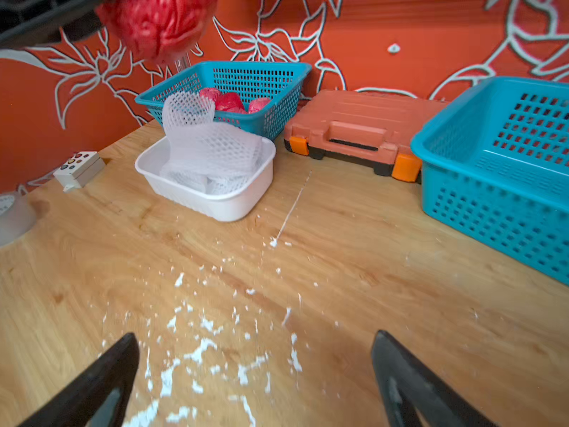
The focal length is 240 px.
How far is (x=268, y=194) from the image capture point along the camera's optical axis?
0.422m

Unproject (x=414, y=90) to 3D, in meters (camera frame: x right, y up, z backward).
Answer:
(0.256, 0.230, -0.508)

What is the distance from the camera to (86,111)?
22.28 inches

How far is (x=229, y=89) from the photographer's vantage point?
2.200 ft

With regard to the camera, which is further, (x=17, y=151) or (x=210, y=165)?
(x=17, y=151)

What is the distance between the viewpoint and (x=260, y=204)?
16.01 inches

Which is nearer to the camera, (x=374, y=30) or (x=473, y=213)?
(x=473, y=213)

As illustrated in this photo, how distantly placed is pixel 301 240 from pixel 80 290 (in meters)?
0.321

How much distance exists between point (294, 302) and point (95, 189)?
471 millimetres

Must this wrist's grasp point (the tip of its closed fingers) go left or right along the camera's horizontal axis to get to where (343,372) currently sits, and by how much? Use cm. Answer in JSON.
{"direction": "right", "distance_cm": 6.6}

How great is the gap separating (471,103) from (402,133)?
89 millimetres

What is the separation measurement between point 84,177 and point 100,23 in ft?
1.580

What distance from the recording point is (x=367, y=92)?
53.9 centimetres

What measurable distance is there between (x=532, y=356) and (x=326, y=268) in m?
0.194

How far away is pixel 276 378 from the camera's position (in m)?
0.240

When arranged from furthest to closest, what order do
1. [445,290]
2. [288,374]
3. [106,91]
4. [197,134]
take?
1. [106,91]
2. [197,134]
3. [445,290]
4. [288,374]

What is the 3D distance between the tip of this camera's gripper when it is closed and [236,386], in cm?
18.1

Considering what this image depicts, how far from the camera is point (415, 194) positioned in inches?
15.85

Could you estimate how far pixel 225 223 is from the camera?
382mm

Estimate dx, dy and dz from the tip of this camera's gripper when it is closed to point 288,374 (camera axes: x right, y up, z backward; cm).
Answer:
(1.4, -10.0, -14.6)

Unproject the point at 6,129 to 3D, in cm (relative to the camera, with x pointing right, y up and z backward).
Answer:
(-60.7, 17.1, -44.8)

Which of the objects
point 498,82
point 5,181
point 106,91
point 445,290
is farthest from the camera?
point 106,91

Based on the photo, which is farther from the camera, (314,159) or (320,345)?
(314,159)

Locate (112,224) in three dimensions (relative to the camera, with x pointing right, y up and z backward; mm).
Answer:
(-307, -18, -393)

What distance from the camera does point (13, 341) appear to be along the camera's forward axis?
0.263 metres

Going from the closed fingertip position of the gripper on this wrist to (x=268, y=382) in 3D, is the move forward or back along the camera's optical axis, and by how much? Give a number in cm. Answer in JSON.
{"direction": "forward", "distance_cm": 14.1}

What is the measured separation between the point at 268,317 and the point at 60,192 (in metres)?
0.529
